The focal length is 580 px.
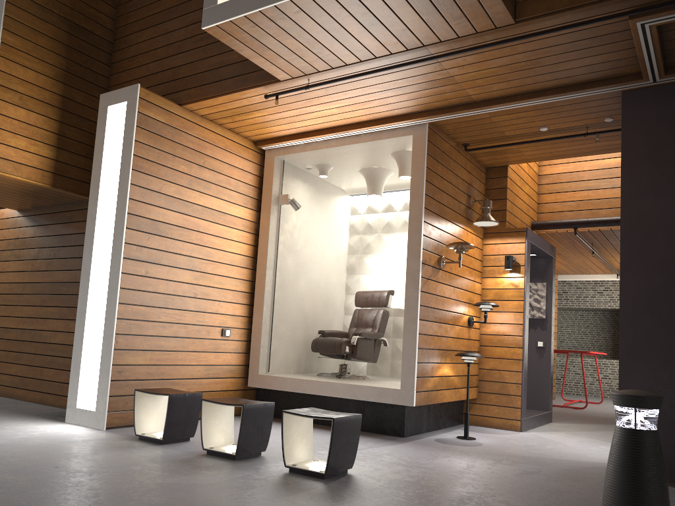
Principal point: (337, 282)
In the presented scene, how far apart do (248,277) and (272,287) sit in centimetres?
29

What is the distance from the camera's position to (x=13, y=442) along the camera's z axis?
4.23 metres

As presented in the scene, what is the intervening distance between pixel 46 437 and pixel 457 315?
404cm

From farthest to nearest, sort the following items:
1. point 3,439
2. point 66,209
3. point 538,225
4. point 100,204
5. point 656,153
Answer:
1. point 538,225
2. point 66,209
3. point 100,204
4. point 656,153
5. point 3,439

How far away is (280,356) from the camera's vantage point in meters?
6.69

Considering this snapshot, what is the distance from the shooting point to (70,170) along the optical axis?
19.7 ft

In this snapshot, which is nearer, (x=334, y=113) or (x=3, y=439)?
(x=3, y=439)

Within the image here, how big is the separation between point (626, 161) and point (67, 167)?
5256 mm

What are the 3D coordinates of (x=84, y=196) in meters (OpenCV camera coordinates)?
(-2.65, -0.90, 6.13)

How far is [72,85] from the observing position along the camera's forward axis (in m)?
6.02

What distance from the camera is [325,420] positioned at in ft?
19.9

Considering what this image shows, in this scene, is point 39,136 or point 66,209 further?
point 66,209

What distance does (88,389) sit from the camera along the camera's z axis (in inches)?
203

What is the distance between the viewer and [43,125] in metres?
5.76

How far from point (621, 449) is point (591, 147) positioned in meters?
3.88

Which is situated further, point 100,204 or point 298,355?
point 298,355

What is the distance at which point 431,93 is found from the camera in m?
5.08

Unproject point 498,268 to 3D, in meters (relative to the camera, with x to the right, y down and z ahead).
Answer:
(1.89, -0.16, 6.83)

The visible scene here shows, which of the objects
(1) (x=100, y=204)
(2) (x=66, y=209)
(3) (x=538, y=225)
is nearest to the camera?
(1) (x=100, y=204)

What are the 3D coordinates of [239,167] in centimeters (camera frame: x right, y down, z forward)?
(-107, -126, 640)

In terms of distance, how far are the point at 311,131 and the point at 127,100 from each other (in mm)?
1844

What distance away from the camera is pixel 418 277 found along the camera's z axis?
216 inches

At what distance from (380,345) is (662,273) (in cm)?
323
